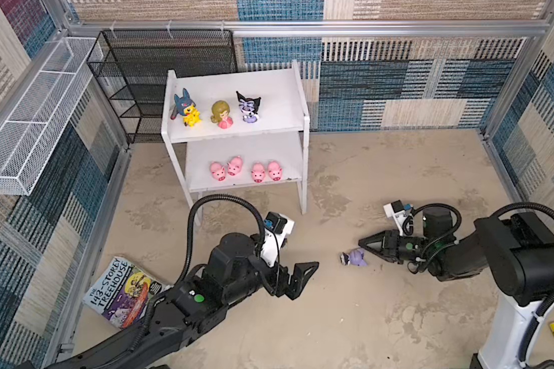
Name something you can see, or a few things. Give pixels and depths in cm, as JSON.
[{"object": "black purple bat toy", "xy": [248, 106], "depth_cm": 74.9}, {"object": "yellow blue pokemon toy", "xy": [185, 107], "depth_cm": 75.1}, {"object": "olive green figure toy", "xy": [220, 116], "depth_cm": 76.2}, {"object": "white wire mesh basket", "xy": [15, 160], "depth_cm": 72.1}, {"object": "black wire mesh rack", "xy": [137, 65], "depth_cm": 105.8}]
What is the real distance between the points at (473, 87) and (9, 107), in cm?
117.5
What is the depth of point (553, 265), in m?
0.529
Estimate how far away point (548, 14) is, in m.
0.938
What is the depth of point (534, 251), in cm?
54.7
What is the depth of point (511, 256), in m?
0.541
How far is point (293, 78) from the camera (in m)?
0.857
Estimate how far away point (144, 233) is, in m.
1.021
